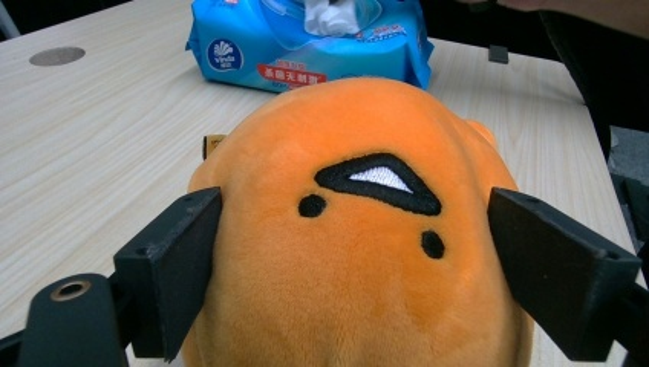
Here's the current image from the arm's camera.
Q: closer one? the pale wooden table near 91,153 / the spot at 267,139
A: spot at 267,139
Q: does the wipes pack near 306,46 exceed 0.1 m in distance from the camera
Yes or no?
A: yes
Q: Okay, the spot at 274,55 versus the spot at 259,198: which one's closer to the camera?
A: spot at 259,198
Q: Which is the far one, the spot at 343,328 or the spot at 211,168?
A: spot at 211,168
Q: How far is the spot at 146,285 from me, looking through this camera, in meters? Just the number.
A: 0.061
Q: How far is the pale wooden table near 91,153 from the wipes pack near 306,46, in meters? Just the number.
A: 0.177
